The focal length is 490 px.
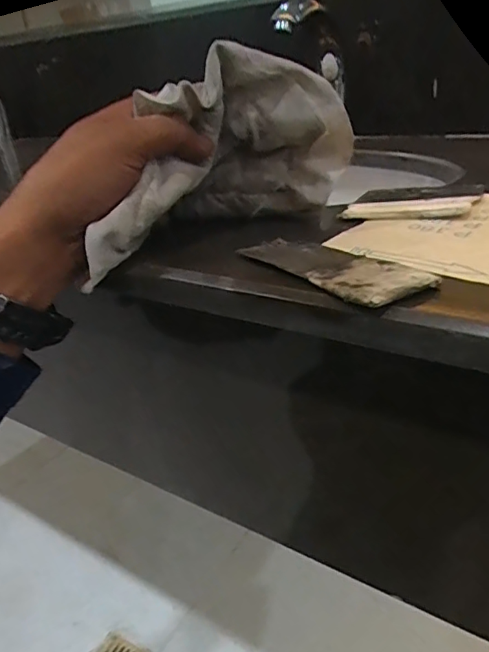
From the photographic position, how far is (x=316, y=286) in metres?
0.228

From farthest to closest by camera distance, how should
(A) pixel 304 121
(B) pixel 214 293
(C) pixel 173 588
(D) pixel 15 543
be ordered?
(D) pixel 15 543, (C) pixel 173 588, (A) pixel 304 121, (B) pixel 214 293

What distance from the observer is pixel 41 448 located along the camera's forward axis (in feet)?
4.344

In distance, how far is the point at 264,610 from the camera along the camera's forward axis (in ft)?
3.017

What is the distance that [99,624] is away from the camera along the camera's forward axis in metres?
0.919

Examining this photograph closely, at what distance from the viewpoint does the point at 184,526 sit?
3.559 ft

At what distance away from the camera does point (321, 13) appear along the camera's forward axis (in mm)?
613

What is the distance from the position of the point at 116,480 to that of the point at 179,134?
113.1 centimetres

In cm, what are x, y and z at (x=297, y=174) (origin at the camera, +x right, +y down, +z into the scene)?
(3.4, -9.7, 31.3)

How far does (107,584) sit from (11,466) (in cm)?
48.0

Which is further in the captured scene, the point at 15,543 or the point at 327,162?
the point at 15,543

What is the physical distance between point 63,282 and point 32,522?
1082 mm

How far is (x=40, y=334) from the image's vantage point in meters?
0.291

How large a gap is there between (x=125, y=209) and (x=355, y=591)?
85.5 cm

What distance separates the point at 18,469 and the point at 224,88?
1282mm

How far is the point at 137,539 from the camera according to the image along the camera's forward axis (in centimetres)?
109.7

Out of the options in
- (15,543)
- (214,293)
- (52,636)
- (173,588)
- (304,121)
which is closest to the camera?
(214,293)

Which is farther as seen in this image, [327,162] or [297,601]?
[297,601]

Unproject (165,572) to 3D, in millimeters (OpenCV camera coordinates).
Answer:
(-165, 513, 1026)

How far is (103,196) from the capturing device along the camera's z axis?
250mm

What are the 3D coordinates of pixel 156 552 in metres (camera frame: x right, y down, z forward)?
(-0.190, 0.488, 1.060)

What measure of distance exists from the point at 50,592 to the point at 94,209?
100.5 centimetres

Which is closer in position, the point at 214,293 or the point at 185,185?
the point at 214,293
